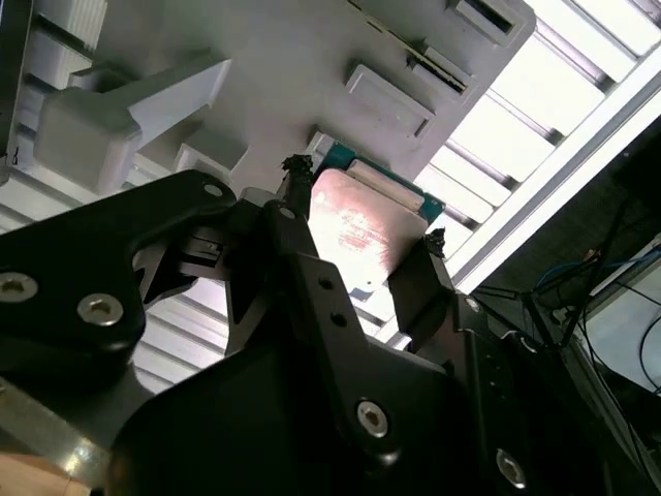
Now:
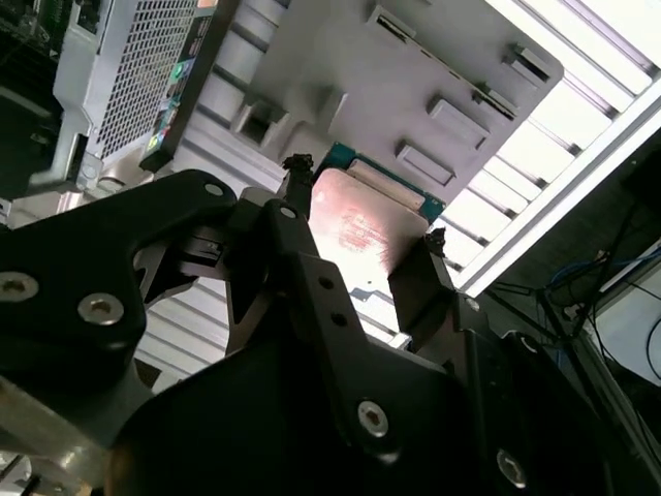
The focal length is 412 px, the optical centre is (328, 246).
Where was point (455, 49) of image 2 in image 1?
out of view
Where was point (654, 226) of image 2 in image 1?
[648, 224]
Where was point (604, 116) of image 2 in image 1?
[595, 88]
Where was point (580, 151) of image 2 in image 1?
[562, 138]
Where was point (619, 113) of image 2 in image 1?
[615, 83]
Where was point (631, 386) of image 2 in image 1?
[621, 390]
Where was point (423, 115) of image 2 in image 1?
[341, 89]
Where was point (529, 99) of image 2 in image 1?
[487, 63]
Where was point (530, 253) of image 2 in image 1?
[516, 253]
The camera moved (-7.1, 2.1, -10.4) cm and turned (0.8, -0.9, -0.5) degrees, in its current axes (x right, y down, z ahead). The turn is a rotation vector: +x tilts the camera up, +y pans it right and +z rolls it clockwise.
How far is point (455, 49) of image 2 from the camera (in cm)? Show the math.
In image 1: out of view, so can't triangulate
Estimated depth ≈ 33.2 cm
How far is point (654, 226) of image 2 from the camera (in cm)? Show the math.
In image 1: (648, 224)
Lens distortion: small
With the camera's turn undone = (648, 224) rotated by (-0.8, 0.9, 0.5) degrees = (658, 232)
Parallax in y = 232 − 226 = 6 px, too small to triangulate
Estimated depth ≈ 125.0 cm
